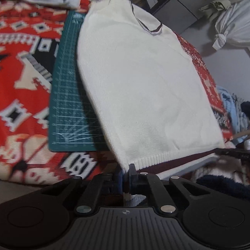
Range to the point at column 24, row 180? Report lengths in centimeters. A rough figure will do. Just the number.
Answer:
11
Range to the point at column 40, row 58? Report lengths in centimeters. A rough figure will do. Just the number.
Answer:
16
Range to the white sweater at column 142, row 92? Report lengths in centimeters. A rough figure will do. Just the number.
Answer:
24
Range to the green mat at column 67, row 107? Report lengths in centimeters. A rough figure will do. Just the number.
Answer:
16
